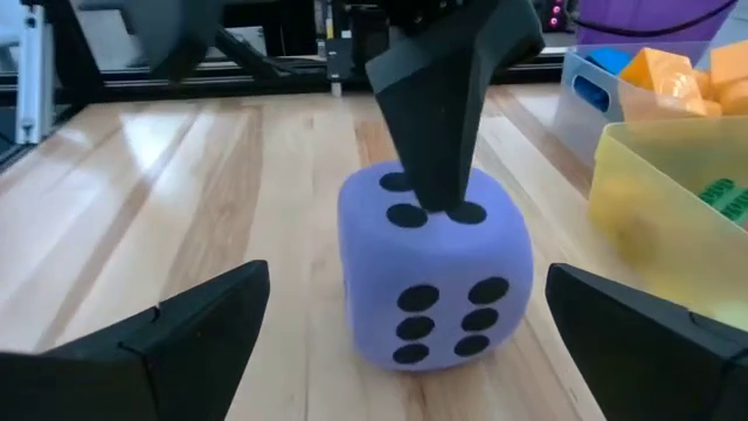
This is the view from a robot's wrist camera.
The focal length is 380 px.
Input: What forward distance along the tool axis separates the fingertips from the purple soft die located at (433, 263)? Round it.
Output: About 3 centimeters
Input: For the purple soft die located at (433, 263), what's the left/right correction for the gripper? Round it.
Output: Right by 1 centimeter
